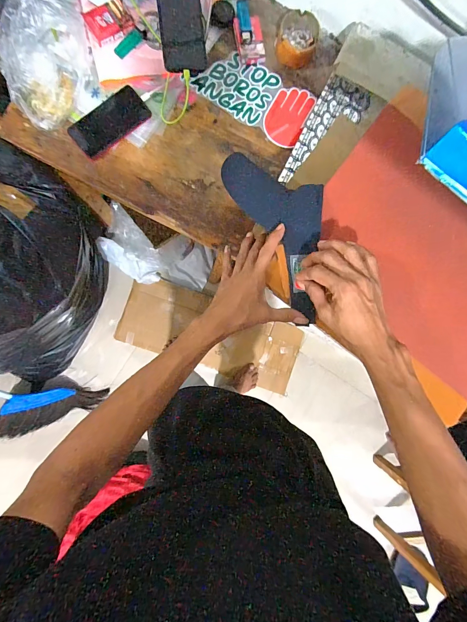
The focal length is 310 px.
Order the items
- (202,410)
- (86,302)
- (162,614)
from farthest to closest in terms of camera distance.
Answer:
(86,302) → (202,410) → (162,614)

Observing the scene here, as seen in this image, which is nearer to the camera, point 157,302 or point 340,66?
point 340,66

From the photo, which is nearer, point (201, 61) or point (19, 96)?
point (19, 96)

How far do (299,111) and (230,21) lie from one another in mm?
232

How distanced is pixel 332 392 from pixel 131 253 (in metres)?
1.02

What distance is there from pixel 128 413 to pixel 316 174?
531mm

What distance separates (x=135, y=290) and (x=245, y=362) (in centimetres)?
55.1

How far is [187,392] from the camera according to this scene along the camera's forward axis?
538 mm

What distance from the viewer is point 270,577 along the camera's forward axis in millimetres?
352

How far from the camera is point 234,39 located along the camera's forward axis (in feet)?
2.07

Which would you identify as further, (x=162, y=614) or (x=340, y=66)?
(x=340, y=66)

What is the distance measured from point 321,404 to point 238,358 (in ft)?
1.37

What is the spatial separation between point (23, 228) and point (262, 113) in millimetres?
553

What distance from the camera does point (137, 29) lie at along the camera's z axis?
0.60 m

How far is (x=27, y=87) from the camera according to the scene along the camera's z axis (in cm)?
55.4

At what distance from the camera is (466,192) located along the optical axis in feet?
0.58

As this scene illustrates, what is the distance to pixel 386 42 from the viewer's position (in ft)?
1.95

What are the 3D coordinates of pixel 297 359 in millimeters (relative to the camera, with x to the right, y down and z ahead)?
(281, 209, 1363)

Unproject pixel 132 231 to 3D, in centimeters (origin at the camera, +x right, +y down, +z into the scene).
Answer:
(-37.0, -29.1, 112.1)

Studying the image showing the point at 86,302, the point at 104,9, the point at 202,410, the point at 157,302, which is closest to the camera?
the point at 202,410

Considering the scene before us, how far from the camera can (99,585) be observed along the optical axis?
11.63 inches

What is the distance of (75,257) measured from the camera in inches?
29.89

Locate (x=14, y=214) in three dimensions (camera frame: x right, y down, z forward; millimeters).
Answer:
(-440, -194, 611)
